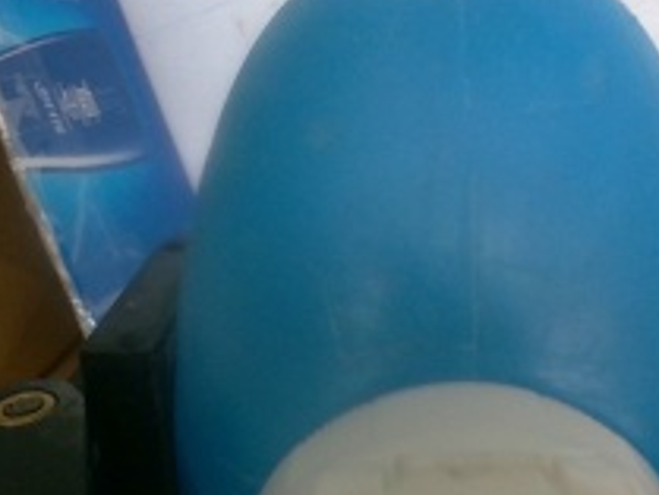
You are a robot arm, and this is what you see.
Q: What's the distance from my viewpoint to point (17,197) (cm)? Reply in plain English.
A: Measured from the camera, point (17,197) is 38.5 centimeters away.
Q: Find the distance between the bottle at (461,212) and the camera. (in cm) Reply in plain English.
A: Looking through the camera, the bottle at (461,212) is about 6.9 centimeters away.
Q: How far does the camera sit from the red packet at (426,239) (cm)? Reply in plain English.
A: I can't tell, because I don't see any red packet.
